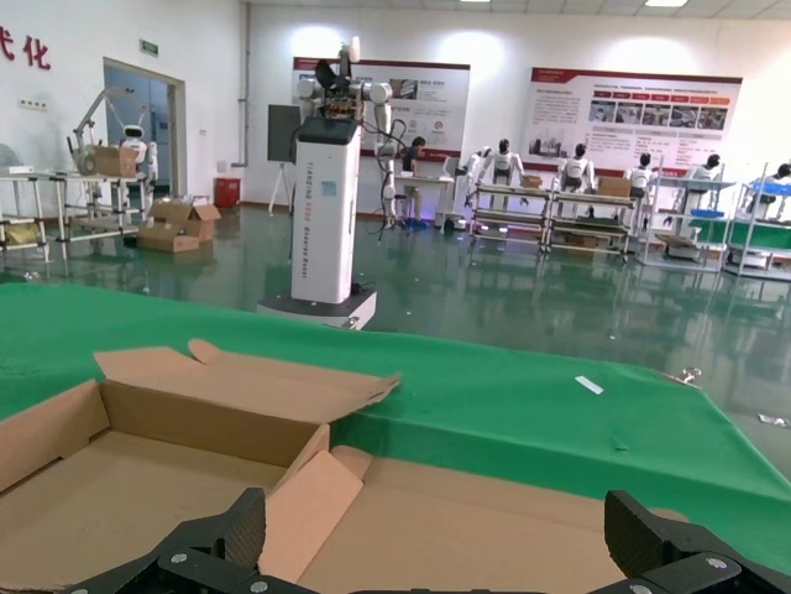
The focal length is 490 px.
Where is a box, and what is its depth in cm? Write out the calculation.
Location: (611, 186)
Opposite edges: (599, 185), (631, 188)
Size in pixels = √((631 - 599)² + (188 - 185)²) = 32 px
True size ≈ 36.7 cm
Depth = focal length × true size / size in pixels = 490 × 36.7 / 32 = 562.0 cm
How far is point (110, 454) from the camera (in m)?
0.455
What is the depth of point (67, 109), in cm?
495.9
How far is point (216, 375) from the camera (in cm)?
60.7
